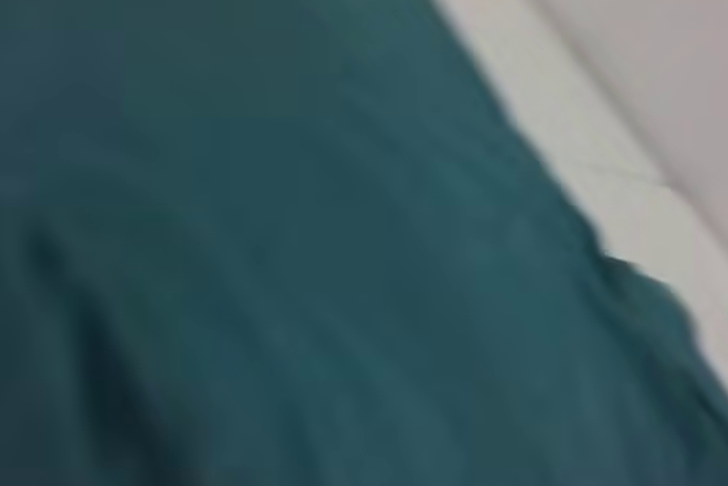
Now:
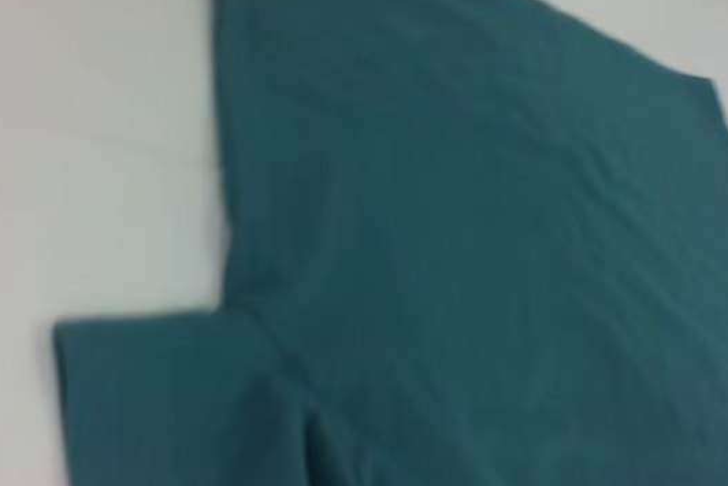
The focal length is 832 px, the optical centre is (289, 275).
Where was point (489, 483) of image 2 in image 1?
[220, 279]
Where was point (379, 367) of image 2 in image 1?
[92, 179]
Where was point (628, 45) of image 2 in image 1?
out of view
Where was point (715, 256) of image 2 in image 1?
[407, 86]
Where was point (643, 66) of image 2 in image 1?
out of view
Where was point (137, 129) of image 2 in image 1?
out of view
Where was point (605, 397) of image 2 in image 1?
[323, 203]
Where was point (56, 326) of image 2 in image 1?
out of view
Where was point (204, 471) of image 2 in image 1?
out of view
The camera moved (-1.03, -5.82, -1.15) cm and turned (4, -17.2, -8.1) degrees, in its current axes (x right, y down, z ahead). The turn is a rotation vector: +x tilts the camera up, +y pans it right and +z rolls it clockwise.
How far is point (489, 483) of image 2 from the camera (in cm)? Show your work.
In image 1: (220, 279)
Lens distortion: small
Corrected for the turn = (220, 279) rotated by (-4, 17.2, 8.1) degrees = (468, 346)
Disparity in y = 346 − 483 = -137 px
Pixels from centre = 346 − 275 = 71 px
Depth = (focal length × move down − pixels from centre × move ahead) / disparity = (832 × (-5.82) − 71 × (-1.15)) / (-137) = (-4842.24 − (-81.65)) / (-137) = -4760.59 / (-137) = 34.7 cm
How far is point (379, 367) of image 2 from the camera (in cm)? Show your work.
In image 1: (92, 179)
Lens distortion: small
Corrected for the turn = (92, 179) rotated by (-4, 17.2, 8.1) degrees = (356, 231)
Disparity in y = 231 − 367 = -136 px
Pixels from centre = 231 − 275 = -44 px
Depth = (focal length × move down − pixels from centre × move ahead) / disparity = (832 × (-5.82) − (-44) × (-1.15)) / (-136) = (-4842.24 − 50.6) / (-136) = -4892.84 / (-136) = 36.0 cm
